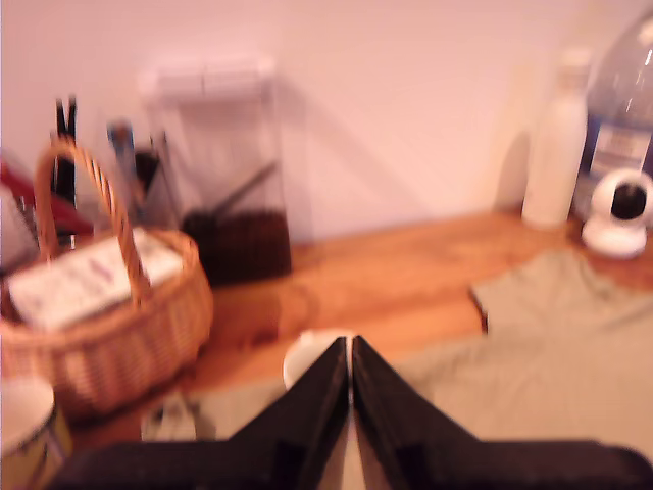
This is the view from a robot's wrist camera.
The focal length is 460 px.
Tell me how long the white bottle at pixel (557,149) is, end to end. about 10.3 in
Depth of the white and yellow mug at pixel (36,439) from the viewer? about 14.4 in
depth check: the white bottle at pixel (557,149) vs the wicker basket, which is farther the white bottle
